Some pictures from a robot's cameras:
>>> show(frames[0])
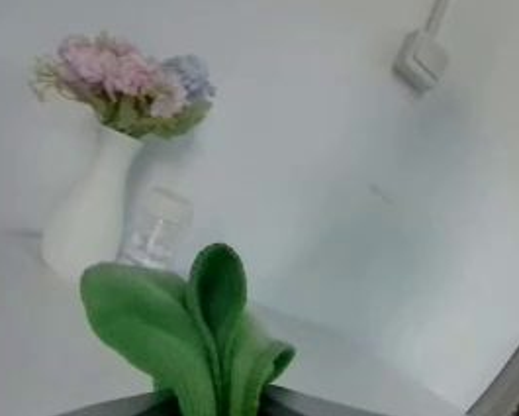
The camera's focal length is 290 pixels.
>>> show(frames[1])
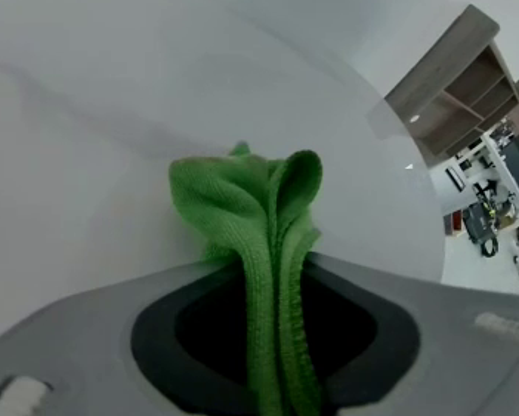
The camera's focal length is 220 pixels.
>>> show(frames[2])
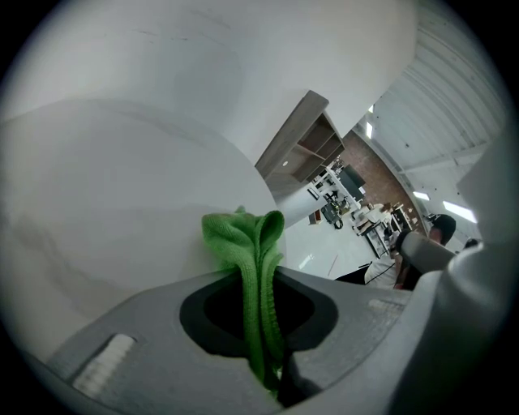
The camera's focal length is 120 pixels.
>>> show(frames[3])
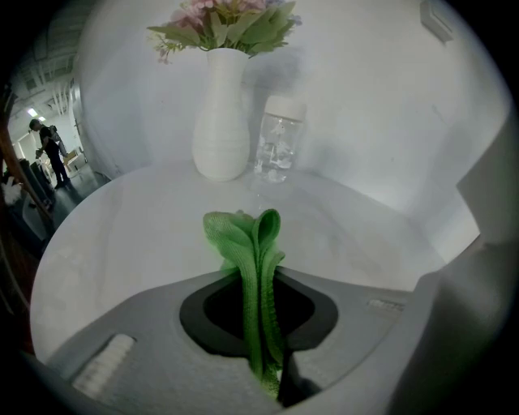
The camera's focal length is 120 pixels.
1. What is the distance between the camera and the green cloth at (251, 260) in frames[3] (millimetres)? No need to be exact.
94 mm
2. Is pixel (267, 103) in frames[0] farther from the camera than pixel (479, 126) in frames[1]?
no
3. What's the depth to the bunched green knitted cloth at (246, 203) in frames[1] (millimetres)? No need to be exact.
106 mm
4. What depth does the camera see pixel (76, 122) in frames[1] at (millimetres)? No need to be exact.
116 mm
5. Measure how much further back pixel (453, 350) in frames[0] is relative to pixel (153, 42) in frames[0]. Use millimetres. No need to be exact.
331 mm
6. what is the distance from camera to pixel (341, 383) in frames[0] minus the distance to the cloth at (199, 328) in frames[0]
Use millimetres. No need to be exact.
358 mm
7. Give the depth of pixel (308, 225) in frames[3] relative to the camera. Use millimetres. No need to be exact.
171 mm
